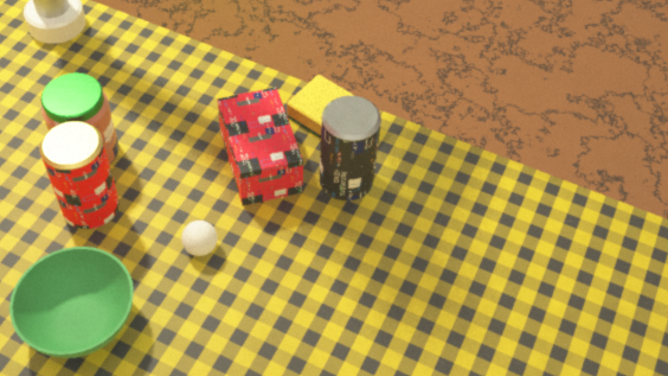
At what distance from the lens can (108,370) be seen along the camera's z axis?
0.882 meters

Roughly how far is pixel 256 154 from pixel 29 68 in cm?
37.6

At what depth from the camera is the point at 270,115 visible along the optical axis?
101.2 centimetres

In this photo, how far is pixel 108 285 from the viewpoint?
92.5 cm

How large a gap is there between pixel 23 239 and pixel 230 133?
0.266 metres

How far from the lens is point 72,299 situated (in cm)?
92.4

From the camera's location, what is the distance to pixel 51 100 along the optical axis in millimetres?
955

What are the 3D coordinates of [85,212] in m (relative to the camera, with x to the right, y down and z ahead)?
(-0.279, 0.028, 0.952)

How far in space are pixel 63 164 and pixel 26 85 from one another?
27.9cm

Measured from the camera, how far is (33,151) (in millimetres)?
1047

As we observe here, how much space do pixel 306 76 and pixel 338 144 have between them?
46.16 inches

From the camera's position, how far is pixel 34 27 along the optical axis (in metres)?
1.136

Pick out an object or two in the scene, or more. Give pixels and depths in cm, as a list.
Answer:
- bowl (71, 301): 92.2 cm
- ball (199, 237): 93.9 cm
- can (79, 174): 89.8 cm

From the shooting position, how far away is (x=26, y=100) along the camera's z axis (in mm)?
1096

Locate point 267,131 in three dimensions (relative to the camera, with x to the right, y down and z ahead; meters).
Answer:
(-0.079, -0.067, 0.998)
